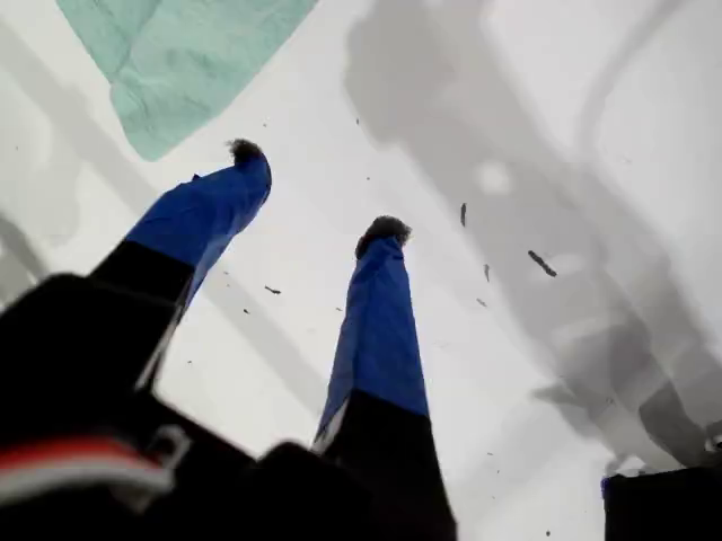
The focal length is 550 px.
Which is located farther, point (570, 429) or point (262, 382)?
point (262, 382)

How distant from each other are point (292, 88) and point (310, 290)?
0.102m

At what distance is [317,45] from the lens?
22.0 cm

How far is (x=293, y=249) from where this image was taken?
28.0 cm

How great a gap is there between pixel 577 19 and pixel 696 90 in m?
0.042

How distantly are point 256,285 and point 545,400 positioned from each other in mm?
160

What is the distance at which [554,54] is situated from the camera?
0.603 ft

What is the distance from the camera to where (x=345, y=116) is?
0.758ft

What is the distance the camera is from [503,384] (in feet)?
0.856

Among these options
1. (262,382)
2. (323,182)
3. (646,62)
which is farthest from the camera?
(262,382)

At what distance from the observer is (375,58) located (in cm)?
21.3

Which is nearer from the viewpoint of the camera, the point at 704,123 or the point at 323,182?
the point at 704,123

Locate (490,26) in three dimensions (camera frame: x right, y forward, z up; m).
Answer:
(0.045, 0.189, 0.083)

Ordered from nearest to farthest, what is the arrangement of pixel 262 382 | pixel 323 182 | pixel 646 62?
1. pixel 646 62
2. pixel 323 182
3. pixel 262 382

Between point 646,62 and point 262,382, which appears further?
point 262,382

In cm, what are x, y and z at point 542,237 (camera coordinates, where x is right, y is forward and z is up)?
(7.2, 21.6, 1.3)

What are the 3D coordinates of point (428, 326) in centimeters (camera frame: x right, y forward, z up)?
(3.4, 26.5, -2.7)

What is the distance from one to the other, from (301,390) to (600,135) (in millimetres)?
221

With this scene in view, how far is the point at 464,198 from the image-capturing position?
8.76 inches

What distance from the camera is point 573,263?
215mm

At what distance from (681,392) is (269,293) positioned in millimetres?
199

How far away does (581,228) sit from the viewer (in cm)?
20.7

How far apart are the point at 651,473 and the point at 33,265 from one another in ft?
1.447
